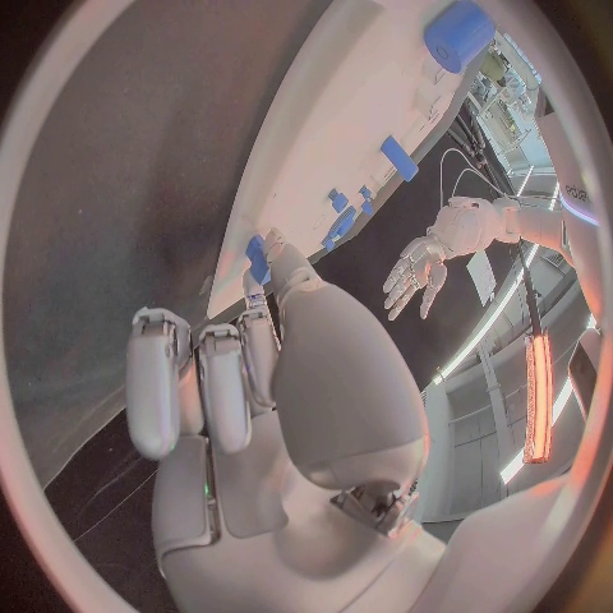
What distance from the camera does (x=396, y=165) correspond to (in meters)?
0.122

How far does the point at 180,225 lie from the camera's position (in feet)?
0.221

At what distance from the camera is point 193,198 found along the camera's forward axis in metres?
0.063

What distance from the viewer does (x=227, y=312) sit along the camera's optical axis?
229 millimetres

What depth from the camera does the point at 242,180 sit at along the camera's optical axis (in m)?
0.076

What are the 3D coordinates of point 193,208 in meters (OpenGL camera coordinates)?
(-0.050, 0.037, -0.067)

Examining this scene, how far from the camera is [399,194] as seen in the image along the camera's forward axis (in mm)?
692

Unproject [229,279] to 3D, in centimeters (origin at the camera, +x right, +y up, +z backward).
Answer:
(-6.6, 2.0, -14.9)

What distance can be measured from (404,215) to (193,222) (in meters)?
0.914

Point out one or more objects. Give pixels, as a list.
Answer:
- blue cylinder (459,32)

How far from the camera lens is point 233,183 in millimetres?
75

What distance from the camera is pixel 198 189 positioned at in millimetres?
62
